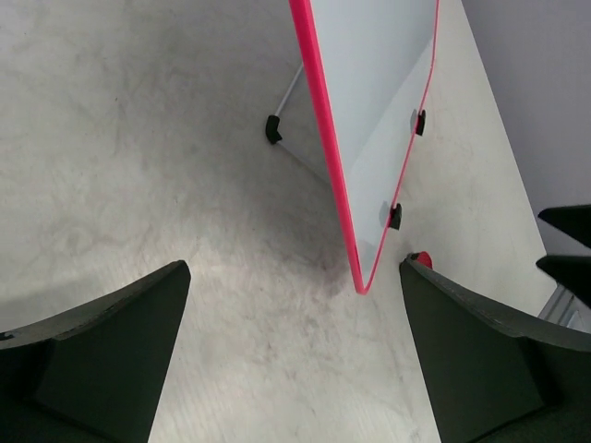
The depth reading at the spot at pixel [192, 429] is 235 mm.
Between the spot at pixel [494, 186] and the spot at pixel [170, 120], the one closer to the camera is the spot at pixel [170, 120].
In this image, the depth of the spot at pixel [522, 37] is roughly 661 mm.
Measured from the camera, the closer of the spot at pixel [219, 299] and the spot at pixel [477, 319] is the spot at pixel [477, 319].
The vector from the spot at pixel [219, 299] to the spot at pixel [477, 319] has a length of 207 mm.
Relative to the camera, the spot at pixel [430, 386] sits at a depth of 119 mm.
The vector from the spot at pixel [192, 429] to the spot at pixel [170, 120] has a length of 216 mm.
